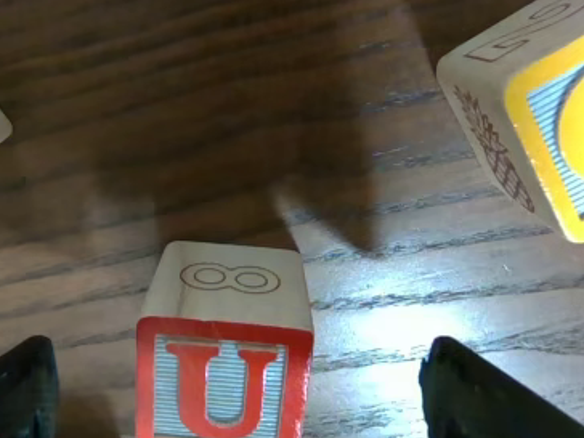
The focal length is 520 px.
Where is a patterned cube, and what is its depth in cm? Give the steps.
Pixel: (225, 326)
Endpoints: (138, 347), (310, 361)
Span in pixels = sqrt((310 - 138)^2 + (361 - 347)^2) = 173 px
Real span ≈ 2.9 cm
Depth = focal length * real span / span in pixels = 520 * 2.9 / 173 = 8.7 cm
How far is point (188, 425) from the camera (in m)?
0.093
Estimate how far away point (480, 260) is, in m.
0.113
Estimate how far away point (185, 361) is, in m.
0.089
